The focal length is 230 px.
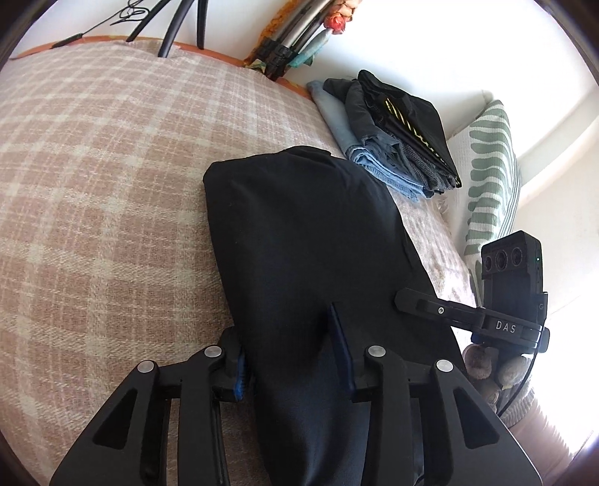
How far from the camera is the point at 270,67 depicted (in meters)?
0.30

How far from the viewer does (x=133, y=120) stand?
0.13 metres

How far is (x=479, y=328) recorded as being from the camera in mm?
116

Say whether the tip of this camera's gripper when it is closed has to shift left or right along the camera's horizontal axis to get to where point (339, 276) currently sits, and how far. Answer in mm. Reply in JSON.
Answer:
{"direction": "right", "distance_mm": 28}

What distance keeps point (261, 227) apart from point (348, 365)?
0.08m

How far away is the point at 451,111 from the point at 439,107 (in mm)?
54

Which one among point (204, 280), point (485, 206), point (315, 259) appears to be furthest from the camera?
point (485, 206)

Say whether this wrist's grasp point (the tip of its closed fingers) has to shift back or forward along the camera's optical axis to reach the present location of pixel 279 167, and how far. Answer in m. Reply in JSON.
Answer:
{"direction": "forward", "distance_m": 0.026}

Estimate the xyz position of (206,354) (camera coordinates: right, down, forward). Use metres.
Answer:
(-0.033, 0.040, 0.075)

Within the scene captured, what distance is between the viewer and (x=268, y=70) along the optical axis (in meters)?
0.30

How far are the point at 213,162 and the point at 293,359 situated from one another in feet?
0.49

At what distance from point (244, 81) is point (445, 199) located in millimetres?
579

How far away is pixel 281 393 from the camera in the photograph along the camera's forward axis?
0.09 meters

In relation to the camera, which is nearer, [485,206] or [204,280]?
[204,280]

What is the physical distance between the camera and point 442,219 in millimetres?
521

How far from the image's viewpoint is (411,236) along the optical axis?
311 millimetres

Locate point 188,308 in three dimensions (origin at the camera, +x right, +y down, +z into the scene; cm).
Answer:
(-5.4, 3.1, 10.6)

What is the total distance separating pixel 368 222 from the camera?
0.588 ft

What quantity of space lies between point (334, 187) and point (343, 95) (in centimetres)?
29.4

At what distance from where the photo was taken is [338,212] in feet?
0.55

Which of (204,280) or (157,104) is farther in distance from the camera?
(157,104)

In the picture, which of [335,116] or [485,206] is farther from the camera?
[485,206]

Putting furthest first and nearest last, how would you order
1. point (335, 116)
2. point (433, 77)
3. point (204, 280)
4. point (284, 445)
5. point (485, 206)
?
point (485, 206) → point (433, 77) → point (335, 116) → point (204, 280) → point (284, 445)

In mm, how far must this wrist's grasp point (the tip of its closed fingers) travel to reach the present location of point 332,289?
25

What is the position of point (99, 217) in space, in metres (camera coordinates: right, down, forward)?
(-0.110, -0.017, 0.094)

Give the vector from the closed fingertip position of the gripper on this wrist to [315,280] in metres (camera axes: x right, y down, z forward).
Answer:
(0.012, -0.016, 0.002)

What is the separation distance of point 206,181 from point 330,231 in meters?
0.09
